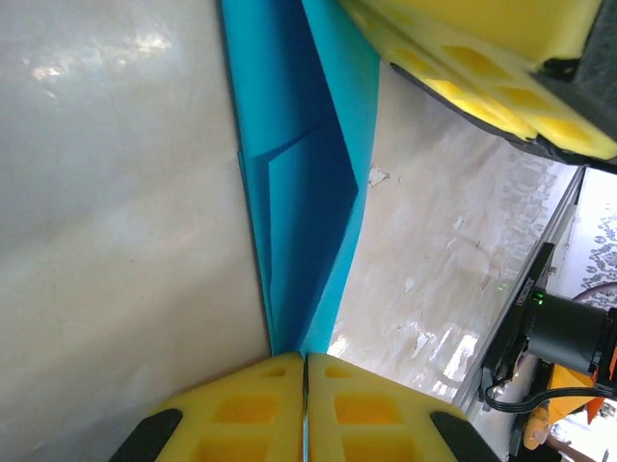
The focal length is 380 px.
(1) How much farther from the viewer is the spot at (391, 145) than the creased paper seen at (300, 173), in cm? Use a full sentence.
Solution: The spot at (391, 145) is farther from the camera than the creased paper seen at (300, 173) by 3.0 cm.
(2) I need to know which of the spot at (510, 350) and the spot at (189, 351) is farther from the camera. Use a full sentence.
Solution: Seen from the camera, of the spot at (510, 350) and the spot at (189, 351) the further one is the spot at (510, 350).
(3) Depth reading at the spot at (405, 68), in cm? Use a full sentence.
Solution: The depth at the spot at (405, 68) is 8.6 cm.
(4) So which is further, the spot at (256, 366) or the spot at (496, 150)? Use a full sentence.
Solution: Ranking the spot at (256, 366) and the spot at (496, 150) by depth, the farther comes out as the spot at (496, 150).
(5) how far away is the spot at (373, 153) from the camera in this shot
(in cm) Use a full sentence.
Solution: Relative to the camera, the spot at (373, 153) sits at a depth of 10.2 cm.
